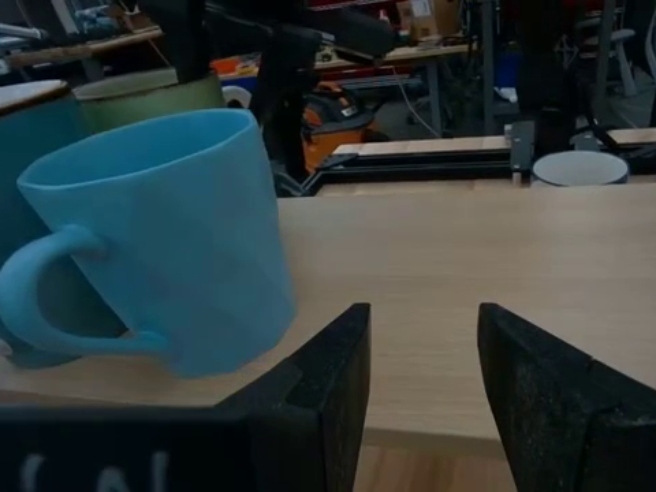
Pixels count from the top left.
Input: Where would you grab the green mug at 156,89, its right or left side, to pull it in toward the middle of the image?
Output: right
Input: Suppose a half-photo thumbnail must exclude the green mug at 156,89. Which half, left or right, should it show?
Output: right
Input: Suppose I mirror this picture across its vertical axis. Would the blue mug at 156,246 then appear on the right or left?
Output: right
Input: Pulled directly away from the camera, would the blue mug at 156,246 lead the way ahead of the green mug at 156,89?
Output: no
